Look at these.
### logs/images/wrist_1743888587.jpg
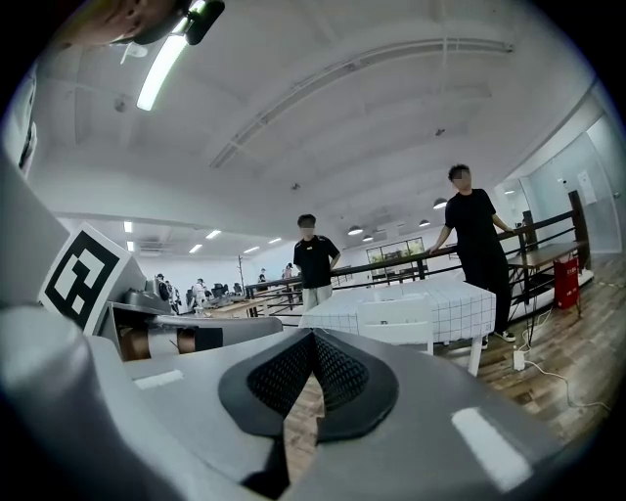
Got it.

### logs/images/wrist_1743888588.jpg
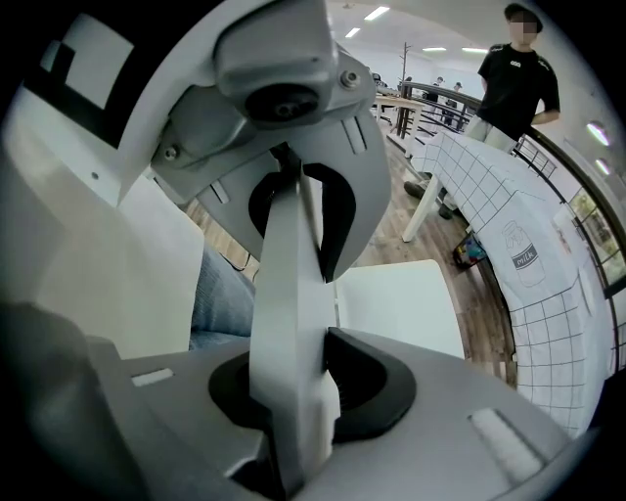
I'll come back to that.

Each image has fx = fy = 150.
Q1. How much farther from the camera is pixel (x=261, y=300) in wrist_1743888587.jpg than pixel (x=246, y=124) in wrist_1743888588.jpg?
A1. 7.2 feet

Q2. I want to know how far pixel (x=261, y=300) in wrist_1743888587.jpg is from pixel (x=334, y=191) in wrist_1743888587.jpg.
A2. 12.1 feet

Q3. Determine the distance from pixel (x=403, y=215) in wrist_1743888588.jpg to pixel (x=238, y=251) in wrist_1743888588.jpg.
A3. 4.6 feet

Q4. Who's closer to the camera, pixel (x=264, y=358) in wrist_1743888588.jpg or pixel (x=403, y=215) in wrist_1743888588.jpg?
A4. Pixel (x=264, y=358) in wrist_1743888588.jpg

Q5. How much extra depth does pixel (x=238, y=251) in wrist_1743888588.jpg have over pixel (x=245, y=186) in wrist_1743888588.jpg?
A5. 3.4 feet

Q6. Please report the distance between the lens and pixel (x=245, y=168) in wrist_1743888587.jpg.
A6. 9.3 feet

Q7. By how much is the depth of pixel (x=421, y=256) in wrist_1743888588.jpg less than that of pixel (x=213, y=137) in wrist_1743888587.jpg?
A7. 2.6 feet

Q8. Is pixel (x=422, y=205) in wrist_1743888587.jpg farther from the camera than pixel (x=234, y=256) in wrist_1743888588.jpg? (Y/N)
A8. Y

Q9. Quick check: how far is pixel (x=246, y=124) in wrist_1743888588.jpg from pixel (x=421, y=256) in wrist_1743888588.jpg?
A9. 3.8 feet

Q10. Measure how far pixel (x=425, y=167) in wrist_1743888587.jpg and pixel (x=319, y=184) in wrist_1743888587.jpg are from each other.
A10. 10.7 feet

